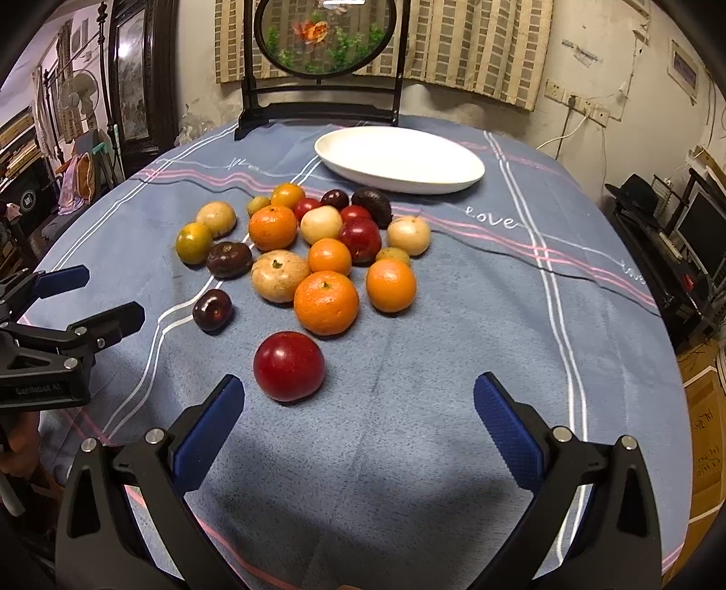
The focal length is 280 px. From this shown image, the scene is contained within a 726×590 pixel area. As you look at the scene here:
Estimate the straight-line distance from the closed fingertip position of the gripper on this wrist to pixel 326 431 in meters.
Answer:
0.05

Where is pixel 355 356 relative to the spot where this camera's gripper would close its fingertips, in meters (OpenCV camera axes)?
(-0.004, 0.003, 0.051)

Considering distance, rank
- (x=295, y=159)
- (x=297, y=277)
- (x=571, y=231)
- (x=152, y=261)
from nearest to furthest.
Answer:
(x=297, y=277) < (x=152, y=261) < (x=571, y=231) < (x=295, y=159)

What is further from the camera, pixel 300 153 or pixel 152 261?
pixel 300 153

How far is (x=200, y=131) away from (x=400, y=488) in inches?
67.08

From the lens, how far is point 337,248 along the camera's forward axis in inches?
8.28

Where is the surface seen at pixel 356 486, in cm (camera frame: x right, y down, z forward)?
(-0.2, 10.1, 12.3)

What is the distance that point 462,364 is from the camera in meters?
0.18

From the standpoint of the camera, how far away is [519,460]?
0.06 metres

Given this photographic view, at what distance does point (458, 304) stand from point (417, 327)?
44mm

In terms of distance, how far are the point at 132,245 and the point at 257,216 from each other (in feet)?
0.61

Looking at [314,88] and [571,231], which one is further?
[314,88]

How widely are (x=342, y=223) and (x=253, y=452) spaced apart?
200 millimetres

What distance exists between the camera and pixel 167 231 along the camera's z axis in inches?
10.37

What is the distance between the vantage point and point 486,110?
2.906 ft

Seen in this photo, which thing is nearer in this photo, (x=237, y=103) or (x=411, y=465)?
(x=411, y=465)

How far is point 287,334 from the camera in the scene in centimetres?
15.1

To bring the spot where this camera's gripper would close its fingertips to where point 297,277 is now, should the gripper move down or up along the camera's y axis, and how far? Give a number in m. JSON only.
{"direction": "up", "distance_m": 0.050}

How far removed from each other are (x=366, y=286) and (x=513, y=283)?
0.471 feet

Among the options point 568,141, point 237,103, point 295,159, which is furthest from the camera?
point 237,103

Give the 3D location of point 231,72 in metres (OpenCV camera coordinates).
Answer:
(-0.620, -1.081, 0.917)

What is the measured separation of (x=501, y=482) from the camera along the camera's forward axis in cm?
12.1

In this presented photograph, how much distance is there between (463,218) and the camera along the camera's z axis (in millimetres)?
300

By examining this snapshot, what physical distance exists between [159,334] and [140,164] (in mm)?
1803

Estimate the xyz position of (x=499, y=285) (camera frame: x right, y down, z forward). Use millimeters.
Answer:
(127, -10, 230)

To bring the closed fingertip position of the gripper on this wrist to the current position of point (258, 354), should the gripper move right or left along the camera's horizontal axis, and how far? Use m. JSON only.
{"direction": "left", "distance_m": 0.056}

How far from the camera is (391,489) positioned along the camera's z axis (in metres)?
0.12
